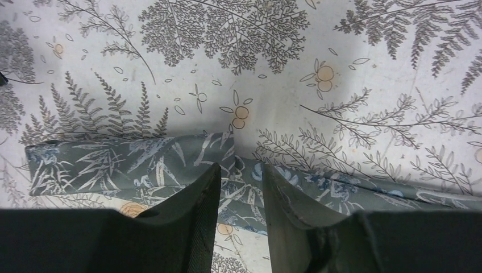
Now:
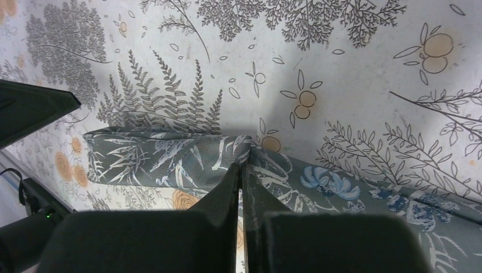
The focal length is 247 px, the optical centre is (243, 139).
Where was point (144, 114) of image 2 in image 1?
[83, 134]
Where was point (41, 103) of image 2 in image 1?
out of view
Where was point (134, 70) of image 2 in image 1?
[72, 91]
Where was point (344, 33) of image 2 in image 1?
[265, 63]
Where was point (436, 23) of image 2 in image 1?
[322, 59]
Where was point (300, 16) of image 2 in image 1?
[232, 49]
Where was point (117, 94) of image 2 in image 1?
[50, 115]
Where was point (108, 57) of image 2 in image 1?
[38, 78]
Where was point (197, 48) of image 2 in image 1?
[142, 71]
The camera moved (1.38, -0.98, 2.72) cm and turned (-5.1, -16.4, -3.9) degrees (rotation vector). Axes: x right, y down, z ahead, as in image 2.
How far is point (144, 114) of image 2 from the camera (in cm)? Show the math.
Same point in image 1: (83, 134)
Lens distortion: small
Corrected for the turn = (83, 134) rotated by (5.1, 16.4, 3.9) degrees = (170, 106)
Disparity in x = 170 - 144 = 26 px
Pixels from centre = 170 - 243 = -73 px
Depth = (focal length × move right - pixels from centre × move ahead) / disparity = (247 × 1.38 - (-73) × 2.72) / 26 = (340.86 - (-198.56)) / 26 = 539.42 / 26 = 20.7 cm
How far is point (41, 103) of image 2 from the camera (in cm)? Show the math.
Same point in image 1: out of view, so can't triangulate
Depth by eye ≈ 17.6 cm
